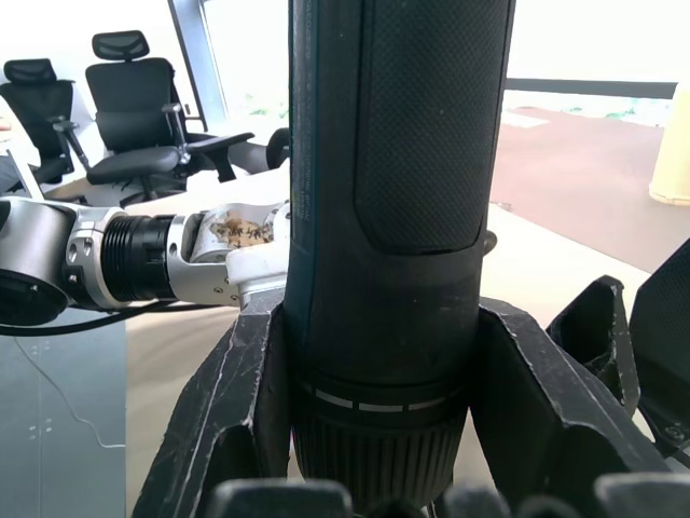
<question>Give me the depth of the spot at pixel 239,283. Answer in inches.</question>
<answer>Its depth is about 5.8 in.</answer>
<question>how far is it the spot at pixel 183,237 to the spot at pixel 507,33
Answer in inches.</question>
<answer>About 8.9 in.</answer>
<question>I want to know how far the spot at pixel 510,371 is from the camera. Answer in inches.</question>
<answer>Roughly 2.7 in from the viewpoint.</answer>
